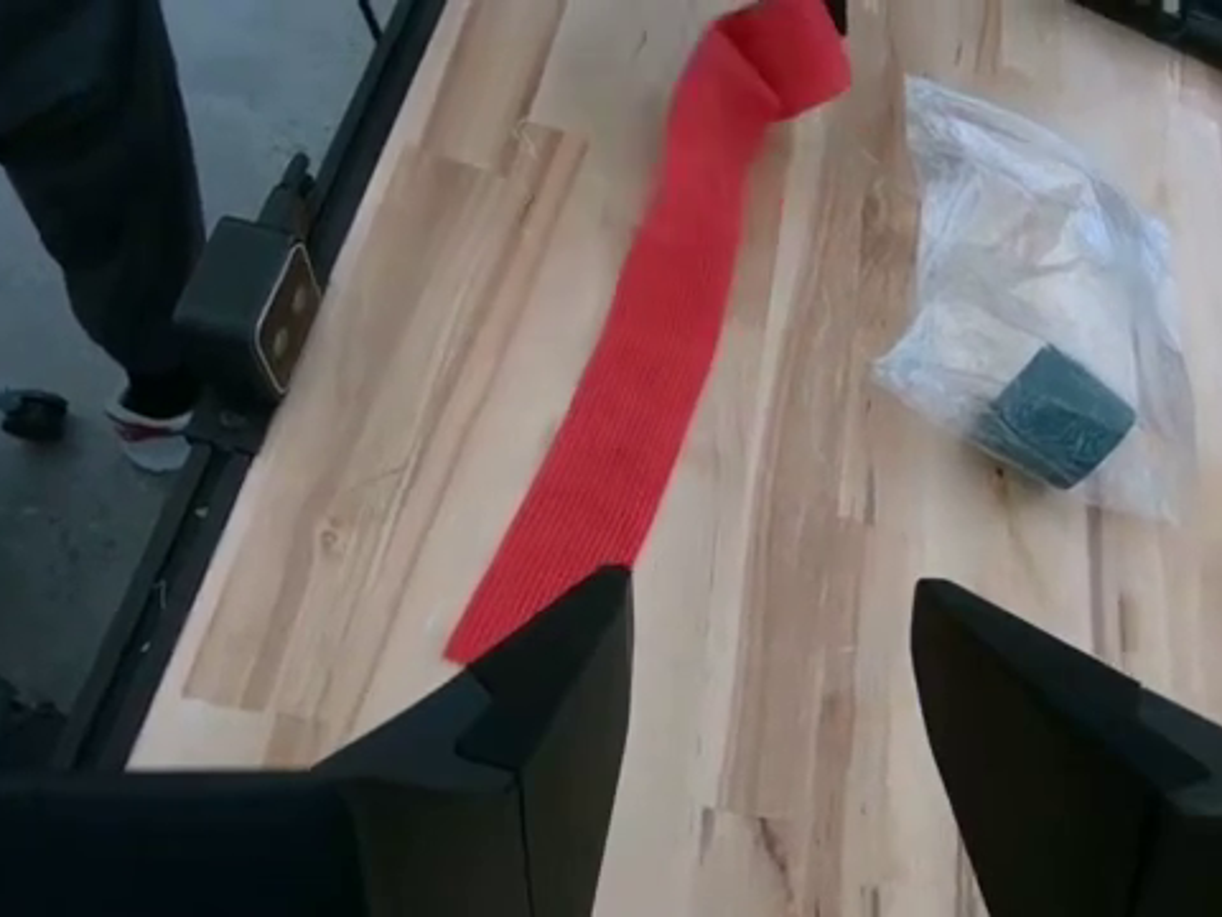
The width across the dark roll works out to 5.4 centimetres.
Along the camera's viewing axis, the dark roll is 36.1 centimetres out.
